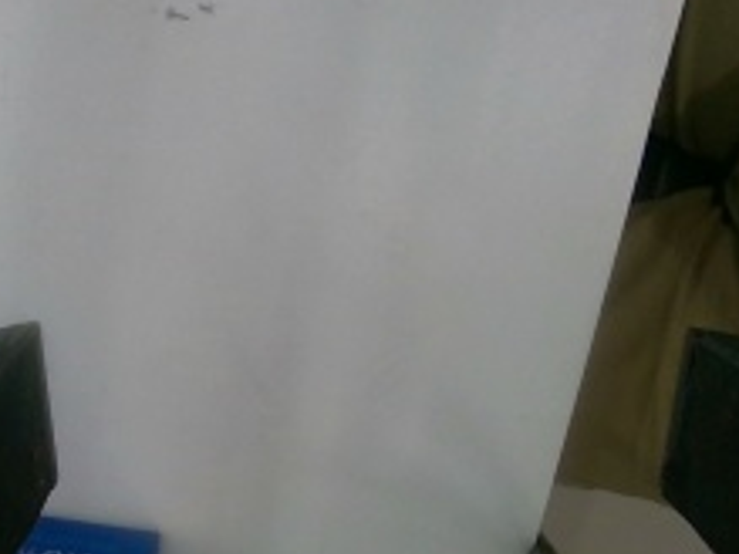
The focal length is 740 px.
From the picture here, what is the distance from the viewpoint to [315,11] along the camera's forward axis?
24.3cm

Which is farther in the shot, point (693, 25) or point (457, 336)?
point (693, 25)

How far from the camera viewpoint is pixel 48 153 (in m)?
0.238

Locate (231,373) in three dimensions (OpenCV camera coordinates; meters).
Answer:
(-0.050, 0.034, 0.257)

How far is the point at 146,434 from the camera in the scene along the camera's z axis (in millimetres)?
256

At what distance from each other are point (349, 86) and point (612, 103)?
8.9cm

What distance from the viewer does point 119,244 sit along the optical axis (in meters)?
0.245

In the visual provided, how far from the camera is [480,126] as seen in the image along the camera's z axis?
0.255 metres

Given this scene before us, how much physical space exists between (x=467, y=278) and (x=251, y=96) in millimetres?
97

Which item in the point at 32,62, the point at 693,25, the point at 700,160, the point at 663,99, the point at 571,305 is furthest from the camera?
the point at 700,160

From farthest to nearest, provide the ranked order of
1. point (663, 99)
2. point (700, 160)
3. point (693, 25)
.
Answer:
point (700, 160), point (663, 99), point (693, 25)

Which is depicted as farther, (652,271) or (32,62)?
(652,271)

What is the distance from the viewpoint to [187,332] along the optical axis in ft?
0.830

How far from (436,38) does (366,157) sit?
4.4 cm

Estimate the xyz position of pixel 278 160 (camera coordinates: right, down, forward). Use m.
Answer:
(-0.031, -0.039, 0.248)

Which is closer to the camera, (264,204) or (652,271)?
(264,204)

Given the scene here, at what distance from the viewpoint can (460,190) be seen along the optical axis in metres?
0.258

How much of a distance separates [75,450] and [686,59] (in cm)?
34.0

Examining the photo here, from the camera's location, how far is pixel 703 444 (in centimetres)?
9.6

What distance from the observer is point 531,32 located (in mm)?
253

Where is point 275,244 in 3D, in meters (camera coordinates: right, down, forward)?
(-0.033, -0.011, 0.252)

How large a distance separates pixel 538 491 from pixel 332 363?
0.300ft

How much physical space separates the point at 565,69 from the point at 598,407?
0.628 feet
